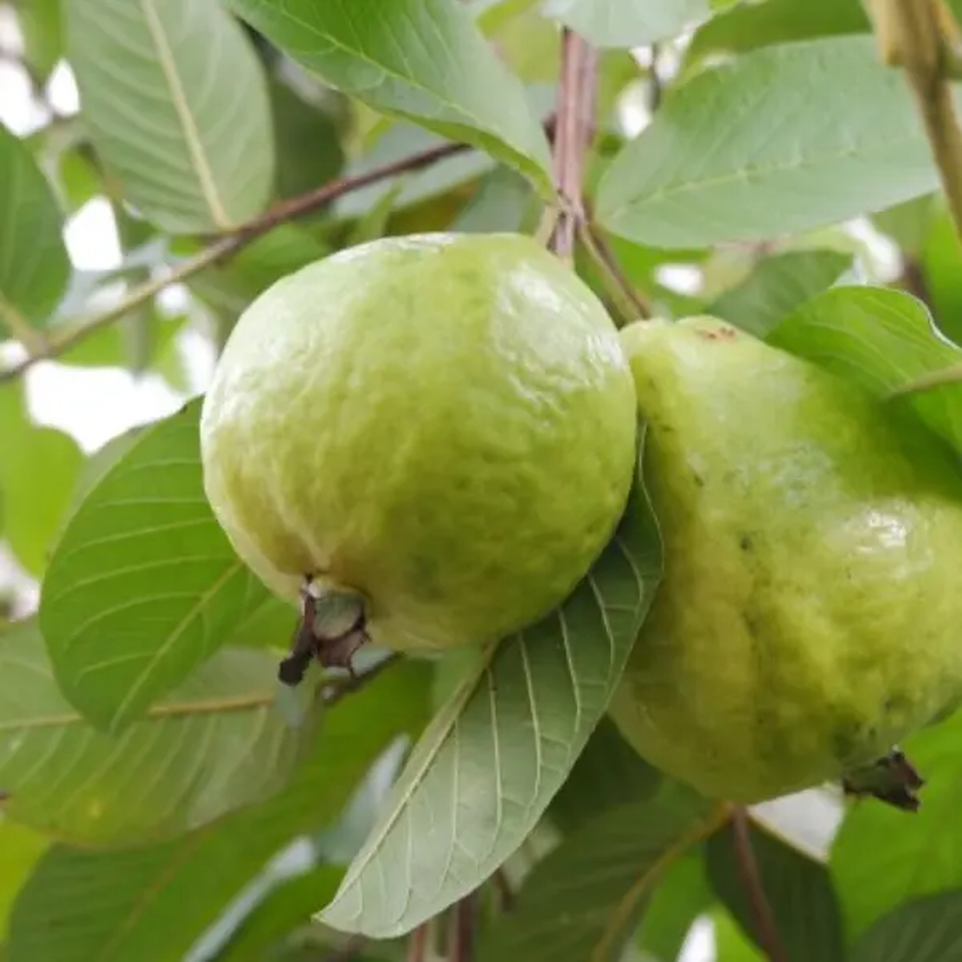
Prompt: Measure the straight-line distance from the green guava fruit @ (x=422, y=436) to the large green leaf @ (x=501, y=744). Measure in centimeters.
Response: Close to 6.7 centimeters.

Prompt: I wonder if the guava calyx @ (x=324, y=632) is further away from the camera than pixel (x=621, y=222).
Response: No.

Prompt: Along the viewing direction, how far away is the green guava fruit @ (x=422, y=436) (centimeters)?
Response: It's about 35.6 centimeters away.

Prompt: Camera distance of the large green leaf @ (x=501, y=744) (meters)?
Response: The depth is 0.395 meters.

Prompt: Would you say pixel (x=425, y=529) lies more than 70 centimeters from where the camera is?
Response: No.

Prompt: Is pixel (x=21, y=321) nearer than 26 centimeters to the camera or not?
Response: No.

